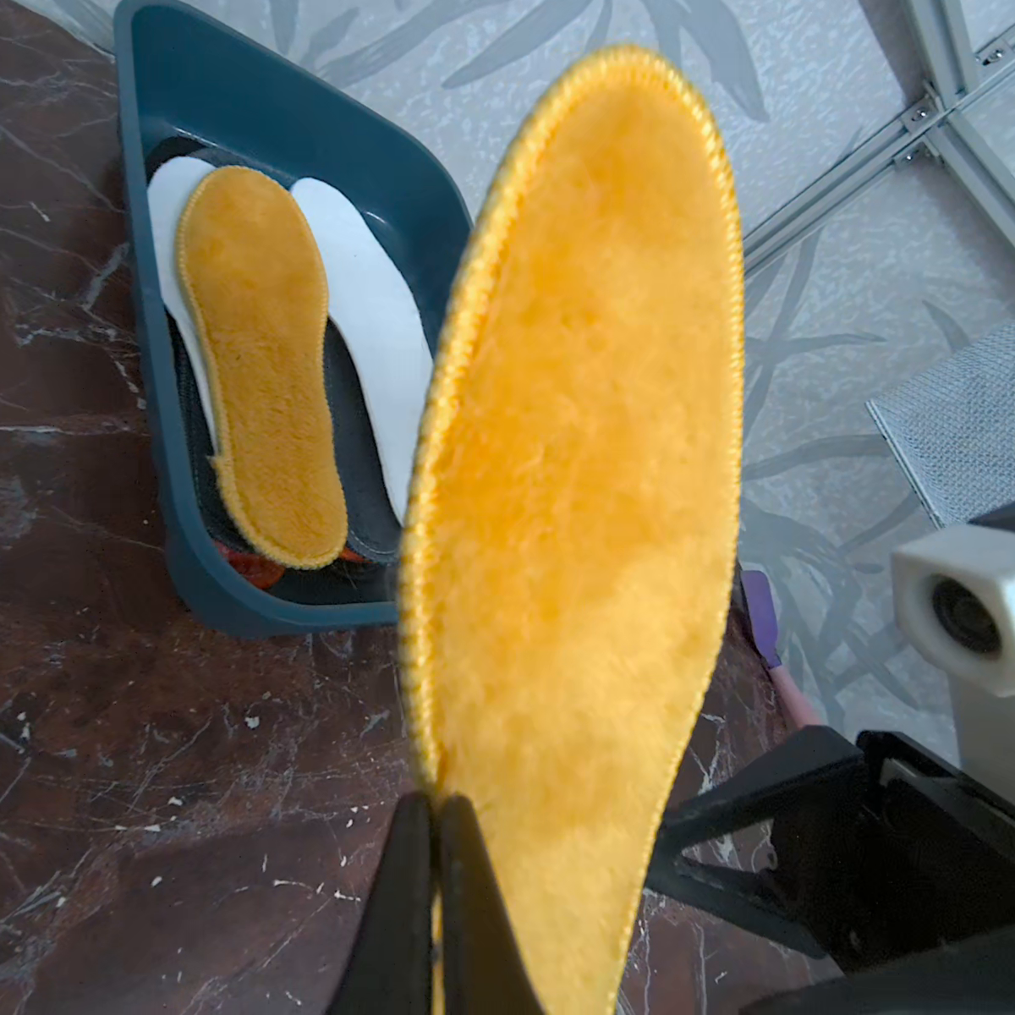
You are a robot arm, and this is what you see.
Gust hitting the yellow insole near (x=248, y=251) on its outward-facing side: would it move right or left in the photo?
Answer:
right
Which side of the yellow insole near (x=248, y=251) do I nudge, left or right, so it ends up farther from the middle of the image?
Answer:
right
